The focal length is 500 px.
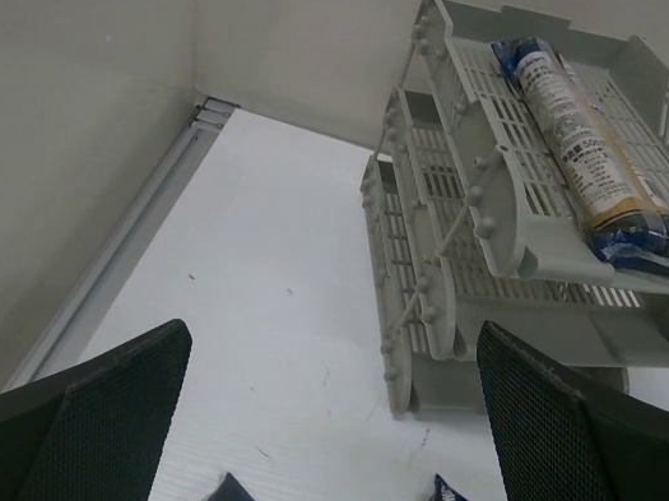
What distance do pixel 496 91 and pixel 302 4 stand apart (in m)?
0.283

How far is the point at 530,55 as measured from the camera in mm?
467

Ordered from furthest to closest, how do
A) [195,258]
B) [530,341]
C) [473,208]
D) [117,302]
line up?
[195,258] > [117,302] > [530,341] > [473,208]

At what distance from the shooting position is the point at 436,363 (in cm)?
48.8

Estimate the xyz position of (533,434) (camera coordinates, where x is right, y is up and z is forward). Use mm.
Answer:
(40, -37, 98)

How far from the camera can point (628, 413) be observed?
0.077m

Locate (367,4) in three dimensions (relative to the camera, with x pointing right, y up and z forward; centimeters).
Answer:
(4.0, 29.1, 60.1)

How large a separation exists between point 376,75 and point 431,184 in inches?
10.26

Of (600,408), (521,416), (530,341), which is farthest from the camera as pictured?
(530,341)

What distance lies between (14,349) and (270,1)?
1.561ft

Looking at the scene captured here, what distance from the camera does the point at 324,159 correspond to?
687 mm

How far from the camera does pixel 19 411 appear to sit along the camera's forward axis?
0.258 feet

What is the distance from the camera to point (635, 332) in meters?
0.427

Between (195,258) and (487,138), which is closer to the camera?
(487,138)

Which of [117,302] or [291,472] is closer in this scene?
[291,472]

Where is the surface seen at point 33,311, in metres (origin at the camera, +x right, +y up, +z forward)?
(-0.280, -0.057, 0.470)

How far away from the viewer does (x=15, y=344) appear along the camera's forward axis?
45.0 cm

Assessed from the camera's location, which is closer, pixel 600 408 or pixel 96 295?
pixel 600 408

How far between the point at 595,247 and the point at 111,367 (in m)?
0.304

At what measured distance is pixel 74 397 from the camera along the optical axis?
0.088m

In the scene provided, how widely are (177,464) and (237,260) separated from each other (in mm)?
219

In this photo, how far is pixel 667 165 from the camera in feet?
1.469

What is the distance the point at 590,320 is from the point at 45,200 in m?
0.492
